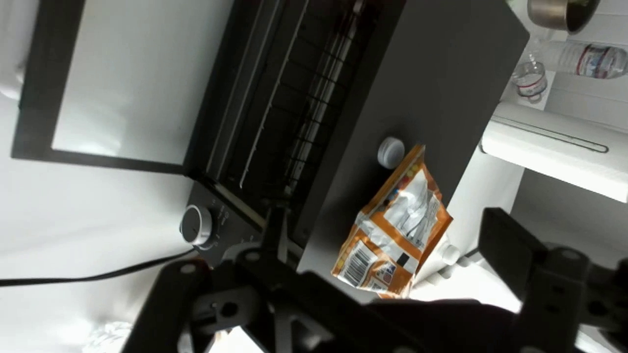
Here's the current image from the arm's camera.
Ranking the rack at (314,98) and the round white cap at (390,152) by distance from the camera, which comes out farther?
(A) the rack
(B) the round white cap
(A) the rack
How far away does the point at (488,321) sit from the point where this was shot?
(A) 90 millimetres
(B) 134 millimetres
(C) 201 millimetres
(A) 90 millimetres
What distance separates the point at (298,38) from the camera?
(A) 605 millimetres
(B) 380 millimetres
(B) 380 millimetres
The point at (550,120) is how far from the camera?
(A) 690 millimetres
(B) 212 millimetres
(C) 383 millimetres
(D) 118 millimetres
(A) 690 millimetres
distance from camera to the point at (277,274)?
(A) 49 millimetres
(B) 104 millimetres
(B) 104 millimetres
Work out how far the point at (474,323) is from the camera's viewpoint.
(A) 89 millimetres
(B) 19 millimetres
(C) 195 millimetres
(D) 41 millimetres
(A) 89 millimetres
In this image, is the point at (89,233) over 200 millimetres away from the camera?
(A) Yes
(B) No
(A) Yes
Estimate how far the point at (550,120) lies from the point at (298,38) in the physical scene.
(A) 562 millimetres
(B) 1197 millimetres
(A) 562 millimetres
